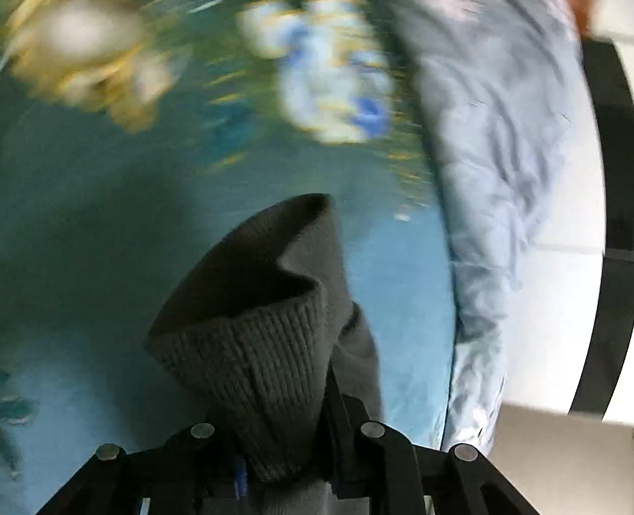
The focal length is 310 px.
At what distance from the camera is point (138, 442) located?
15.3 cm

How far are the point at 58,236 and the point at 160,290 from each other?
0.240ft

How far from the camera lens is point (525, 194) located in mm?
572

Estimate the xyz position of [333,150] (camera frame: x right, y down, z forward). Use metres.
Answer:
(0.018, -0.108, 0.302)

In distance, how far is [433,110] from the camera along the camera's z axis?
0.45 meters

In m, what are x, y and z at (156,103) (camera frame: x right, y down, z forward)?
(-0.101, -0.106, 0.168)

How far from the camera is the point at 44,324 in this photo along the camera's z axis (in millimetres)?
118

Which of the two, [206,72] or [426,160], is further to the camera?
[426,160]

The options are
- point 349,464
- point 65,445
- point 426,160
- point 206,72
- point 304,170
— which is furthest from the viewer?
point 426,160

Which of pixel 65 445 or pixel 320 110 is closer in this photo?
pixel 65 445

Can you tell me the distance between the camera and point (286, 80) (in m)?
0.25

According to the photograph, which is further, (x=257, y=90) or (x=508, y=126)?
(x=508, y=126)

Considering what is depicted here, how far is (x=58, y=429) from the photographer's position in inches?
4.51

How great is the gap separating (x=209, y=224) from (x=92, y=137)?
0.10 m

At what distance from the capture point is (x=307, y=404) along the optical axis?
0.240 feet

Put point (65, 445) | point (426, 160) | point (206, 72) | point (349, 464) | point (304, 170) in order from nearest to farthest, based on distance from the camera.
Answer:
point (349, 464) < point (65, 445) < point (206, 72) < point (304, 170) < point (426, 160)

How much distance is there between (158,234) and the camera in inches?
6.84

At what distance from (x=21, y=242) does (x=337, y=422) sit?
17.5 cm

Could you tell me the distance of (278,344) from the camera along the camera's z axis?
0.07 m

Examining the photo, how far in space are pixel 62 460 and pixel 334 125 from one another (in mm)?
366

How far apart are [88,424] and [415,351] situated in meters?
0.47

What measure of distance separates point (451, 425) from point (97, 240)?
81.5cm

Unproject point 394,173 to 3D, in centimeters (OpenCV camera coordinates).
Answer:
(10.5, -11.3, 40.1)
